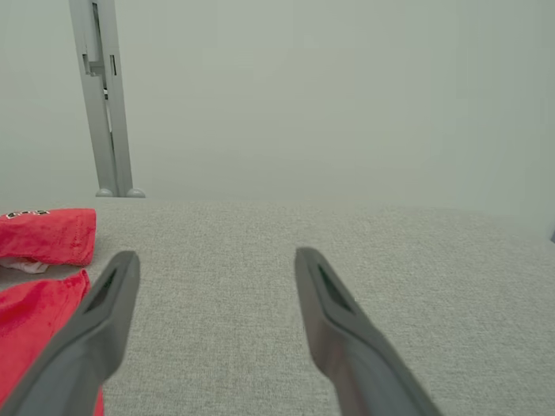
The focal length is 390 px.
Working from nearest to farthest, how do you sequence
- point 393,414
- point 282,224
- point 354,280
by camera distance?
1. point 393,414
2. point 354,280
3. point 282,224

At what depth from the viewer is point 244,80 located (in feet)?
2.418

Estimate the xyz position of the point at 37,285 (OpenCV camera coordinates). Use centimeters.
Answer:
(-17.4, 5.7, 25.8)

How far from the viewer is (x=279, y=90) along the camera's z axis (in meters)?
0.753

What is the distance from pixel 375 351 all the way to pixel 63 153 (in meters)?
0.822

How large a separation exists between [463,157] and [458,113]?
0.305 feet

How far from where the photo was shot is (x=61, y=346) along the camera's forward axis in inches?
2.70

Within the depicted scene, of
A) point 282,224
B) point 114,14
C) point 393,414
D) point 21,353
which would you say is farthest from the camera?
point 114,14

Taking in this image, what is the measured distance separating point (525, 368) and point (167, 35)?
677 mm

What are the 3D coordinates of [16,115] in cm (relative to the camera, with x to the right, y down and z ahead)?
(-51.1, -18.7, 70.2)

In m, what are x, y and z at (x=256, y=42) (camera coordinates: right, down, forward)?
(-0.039, -0.292, 0.711)

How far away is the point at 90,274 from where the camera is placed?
29.9 centimetres

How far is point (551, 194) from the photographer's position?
917 millimetres

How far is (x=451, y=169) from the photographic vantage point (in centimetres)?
86.5

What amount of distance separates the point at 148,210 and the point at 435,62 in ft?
1.981

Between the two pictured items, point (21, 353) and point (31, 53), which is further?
point (31, 53)

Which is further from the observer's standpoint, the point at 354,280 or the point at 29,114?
the point at 29,114

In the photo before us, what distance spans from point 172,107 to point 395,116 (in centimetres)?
42.2

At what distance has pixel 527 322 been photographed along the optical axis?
0.324 meters

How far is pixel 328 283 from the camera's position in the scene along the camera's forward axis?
96mm

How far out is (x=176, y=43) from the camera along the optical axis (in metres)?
0.693

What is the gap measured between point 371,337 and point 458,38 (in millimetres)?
804

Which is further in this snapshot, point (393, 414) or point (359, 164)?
point (359, 164)
